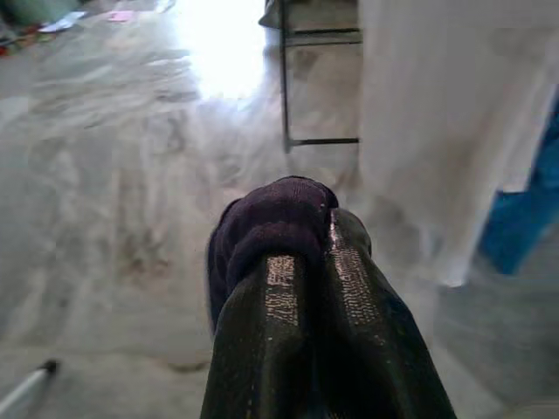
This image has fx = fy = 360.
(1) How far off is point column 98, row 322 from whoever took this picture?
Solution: Close to 821 millimetres.
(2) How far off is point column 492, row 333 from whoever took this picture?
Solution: Close to 794 millimetres.
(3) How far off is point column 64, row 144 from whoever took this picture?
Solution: Close to 1204 millimetres.
